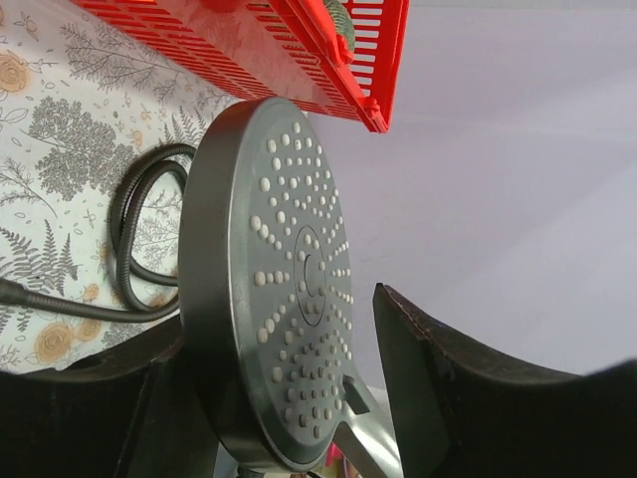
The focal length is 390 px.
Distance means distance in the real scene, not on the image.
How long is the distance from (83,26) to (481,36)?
31.57 inches

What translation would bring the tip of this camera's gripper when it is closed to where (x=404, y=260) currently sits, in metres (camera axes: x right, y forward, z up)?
(0.227, 0.787, -0.025)

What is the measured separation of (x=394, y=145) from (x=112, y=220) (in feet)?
2.236

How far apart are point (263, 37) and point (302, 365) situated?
0.268 metres

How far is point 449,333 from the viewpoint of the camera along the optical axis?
0.095 metres

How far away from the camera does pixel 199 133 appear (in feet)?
1.766

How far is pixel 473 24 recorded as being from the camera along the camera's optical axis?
0.844 meters

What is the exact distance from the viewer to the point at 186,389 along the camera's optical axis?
0.087 metres

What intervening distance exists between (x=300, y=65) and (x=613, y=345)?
0.883 meters

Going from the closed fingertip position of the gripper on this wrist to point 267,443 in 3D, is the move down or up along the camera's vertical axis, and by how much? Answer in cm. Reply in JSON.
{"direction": "down", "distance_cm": 2.9}

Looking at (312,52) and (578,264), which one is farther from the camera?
(578,264)

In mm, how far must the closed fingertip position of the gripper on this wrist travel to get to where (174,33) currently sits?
297

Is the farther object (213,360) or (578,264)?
(578,264)

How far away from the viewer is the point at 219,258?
0.083 meters

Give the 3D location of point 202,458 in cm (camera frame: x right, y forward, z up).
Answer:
(-2.8, 9.9, -5.5)

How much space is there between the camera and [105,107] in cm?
38.2

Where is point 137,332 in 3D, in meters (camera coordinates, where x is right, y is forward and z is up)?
(-0.216, 0.485, -0.112)

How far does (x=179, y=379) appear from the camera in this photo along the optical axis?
0.083 meters

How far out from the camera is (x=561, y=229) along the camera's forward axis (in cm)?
82.3

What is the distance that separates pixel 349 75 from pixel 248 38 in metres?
0.088

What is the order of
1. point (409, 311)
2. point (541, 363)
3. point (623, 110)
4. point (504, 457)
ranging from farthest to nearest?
point (541, 363), point (623, 110), point (409, 311), point (504, 457)

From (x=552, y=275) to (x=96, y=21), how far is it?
2.985 ft

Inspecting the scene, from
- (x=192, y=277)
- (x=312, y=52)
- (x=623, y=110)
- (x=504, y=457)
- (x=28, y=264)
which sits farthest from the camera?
(x=623, y=110)

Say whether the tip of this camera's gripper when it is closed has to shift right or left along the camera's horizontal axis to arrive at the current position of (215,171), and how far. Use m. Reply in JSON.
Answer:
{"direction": "left", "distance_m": 0.020}

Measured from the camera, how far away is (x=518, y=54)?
2.699ft

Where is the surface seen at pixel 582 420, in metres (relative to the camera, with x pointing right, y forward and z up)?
(0.028, 0.040, -0.018)

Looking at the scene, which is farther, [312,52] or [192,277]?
[312,52]
